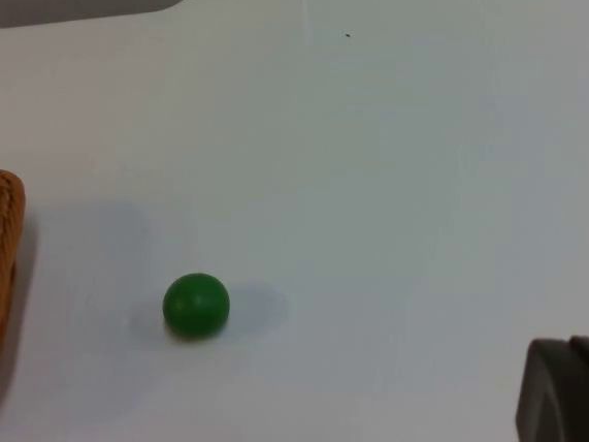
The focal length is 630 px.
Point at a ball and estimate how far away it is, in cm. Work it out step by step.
Position in the image: (197, 304)
Endpoints: (162, 306), (229, 306)
Apparent span = 229 - 162 = 67 px
True span ≈ 4.5 cm
Depth = focal length × true span / apparent span = 630 × 4.5 / 67 = 42.3 cm
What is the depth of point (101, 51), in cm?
67.1
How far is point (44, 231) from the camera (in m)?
0.508
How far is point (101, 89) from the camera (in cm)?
62.8
